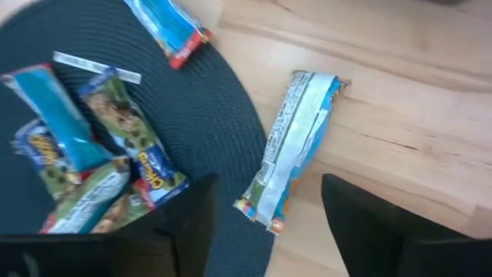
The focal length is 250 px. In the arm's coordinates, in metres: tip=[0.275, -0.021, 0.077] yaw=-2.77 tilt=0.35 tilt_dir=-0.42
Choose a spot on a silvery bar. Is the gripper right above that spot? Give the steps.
Silvery bar: pixel (296, 146)
Going straight down, the gripper lands at: (285, 157)
Error right in the image ~ 0.007 m
Error up in the image ~ 0.008 m
Image right, in the arm's axes = (cos(yaw), sin(yaw)) = (cos(-2.77), sin(-2.77)) = (-0.932, -0.363)
Image up, in the arm's axes = (-sin(yaw), cos(yaw)) = (0.363, -0.932)
Move = error right * image right + error up * image up = 0.007 * (-0.932, -0.363) + 0.008 * (0.363, -0.932) = (-0.004, -0.010) m
New position = tip + move = (0.275, -0.021) + (-0.004, -0.010) = (0.271, -0.031) m
Length of the move = sqrt((-0.004)**2 + (-0.010)**2) = 0.011 m
Lined up (within 0.02 m)? 0.011 < 0.02, so yes
